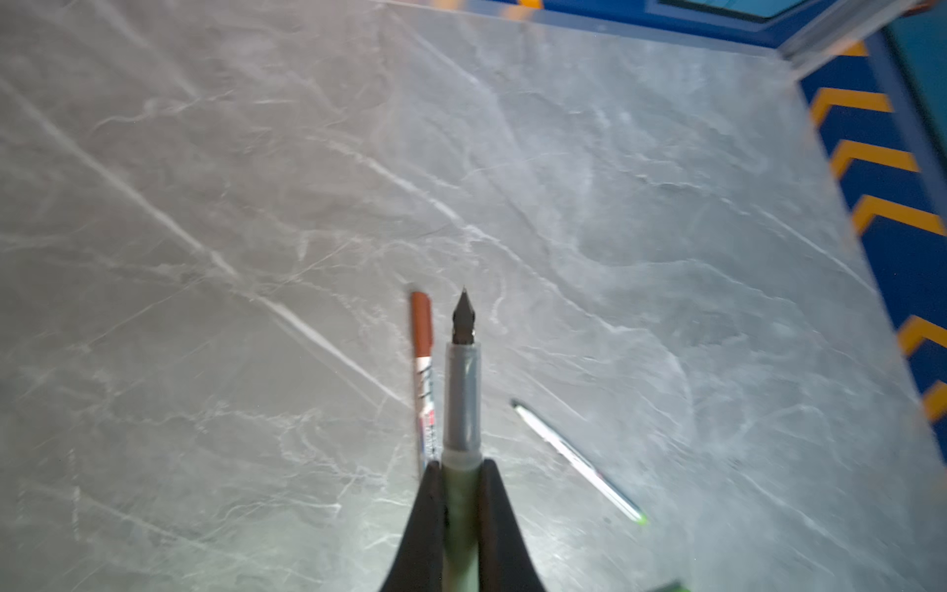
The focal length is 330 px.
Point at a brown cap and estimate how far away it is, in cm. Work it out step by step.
Position in the image: (422, 327)
Edge pixels: (420, 292), (424, 356)
Apparent size = √((424 - 420)² + (356 - 292)²) = 64 px
Actual size ≈ 4.1 cm
Distance = focal length × actual size / apparent size = 330 × 4.1 / 64 = 21.1 cm
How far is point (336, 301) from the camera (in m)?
0.221
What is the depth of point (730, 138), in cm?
39.8
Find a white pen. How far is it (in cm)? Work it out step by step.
Position in the image: (534, 422)
Edge pixels: (512, 400), (645, 523)
Apparent size = √((645 - 512)² + (523 - 400)²) = 181 px
Actual size ≈ 14.2 cm
Distance = focal length × actual size / apparent size = 330 × 14.2 / 181 = 25.9 cm
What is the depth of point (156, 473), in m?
0.176
